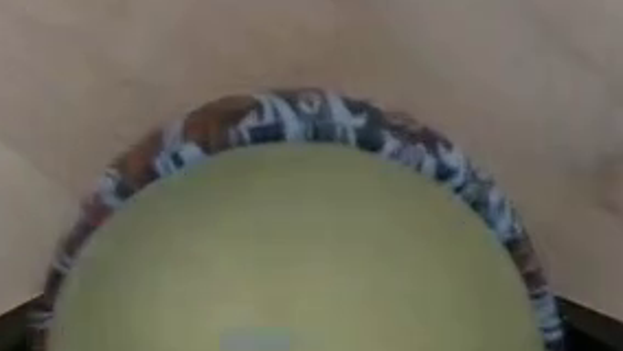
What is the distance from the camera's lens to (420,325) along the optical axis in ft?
0.269

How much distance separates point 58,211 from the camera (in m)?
0.111

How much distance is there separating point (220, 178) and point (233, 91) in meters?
0.034

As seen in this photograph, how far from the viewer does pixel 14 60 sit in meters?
0.106

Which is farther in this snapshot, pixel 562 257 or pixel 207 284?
pixel 562 257

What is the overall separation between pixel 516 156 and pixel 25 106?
7.6cm

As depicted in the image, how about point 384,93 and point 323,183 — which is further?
point 384,93

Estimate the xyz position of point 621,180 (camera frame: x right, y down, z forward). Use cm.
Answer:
(4.6, 0.1, 11.2)

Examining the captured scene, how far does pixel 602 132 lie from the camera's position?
11.0cm

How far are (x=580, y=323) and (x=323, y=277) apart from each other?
3.7 centimetres

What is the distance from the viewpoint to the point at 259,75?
0.107m

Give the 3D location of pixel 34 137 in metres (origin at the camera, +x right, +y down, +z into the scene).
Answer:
(-0.044, -0.006, 0.108)

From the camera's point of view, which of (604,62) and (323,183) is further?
(604,62)

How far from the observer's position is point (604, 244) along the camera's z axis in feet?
0.373

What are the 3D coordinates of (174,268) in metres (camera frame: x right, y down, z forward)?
(-0.016, 0.010, 0.078)

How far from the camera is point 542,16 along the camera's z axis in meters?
0.107

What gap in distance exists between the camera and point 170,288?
0.079 metres

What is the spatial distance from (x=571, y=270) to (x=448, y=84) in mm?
35

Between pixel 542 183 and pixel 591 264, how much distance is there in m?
0.015

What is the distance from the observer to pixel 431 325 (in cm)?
8.2

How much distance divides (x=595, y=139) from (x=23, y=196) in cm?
8.8
